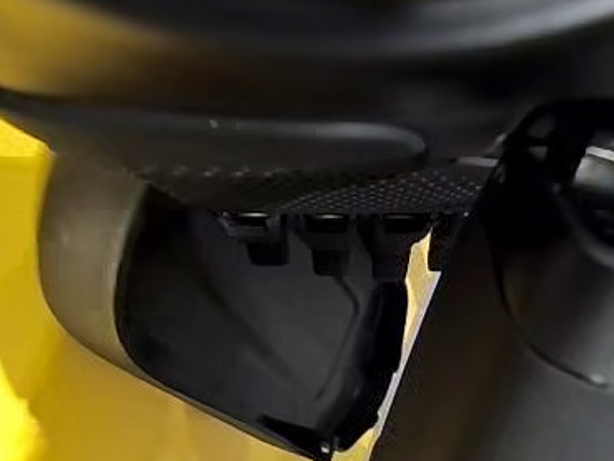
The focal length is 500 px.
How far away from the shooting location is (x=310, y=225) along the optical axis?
0.11 meters

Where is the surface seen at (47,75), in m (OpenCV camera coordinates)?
(-0.027, -0.016, 0.060)

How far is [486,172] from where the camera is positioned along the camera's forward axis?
7.0 cm

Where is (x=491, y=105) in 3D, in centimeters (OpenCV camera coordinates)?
(1.7, -1.1, 4.7)

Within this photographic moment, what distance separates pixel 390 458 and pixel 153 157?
0.06 meters

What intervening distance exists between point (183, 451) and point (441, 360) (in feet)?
0.60

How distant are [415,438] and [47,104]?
64mm

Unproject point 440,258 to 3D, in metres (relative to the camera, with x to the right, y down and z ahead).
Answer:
(0.030, 0.006, 0.114)

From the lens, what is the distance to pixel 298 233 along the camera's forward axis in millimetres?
121

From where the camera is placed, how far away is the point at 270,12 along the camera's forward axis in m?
0.05

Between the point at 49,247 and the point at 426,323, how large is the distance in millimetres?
120

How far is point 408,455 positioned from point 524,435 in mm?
23

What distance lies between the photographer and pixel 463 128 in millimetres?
51

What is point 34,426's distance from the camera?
15.4cm

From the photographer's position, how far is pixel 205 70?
0.05 m

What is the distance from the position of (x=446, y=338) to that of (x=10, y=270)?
12.8 cm

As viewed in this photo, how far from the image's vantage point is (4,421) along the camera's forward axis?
0.484 ft

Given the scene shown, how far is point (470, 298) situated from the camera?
6.4 cm
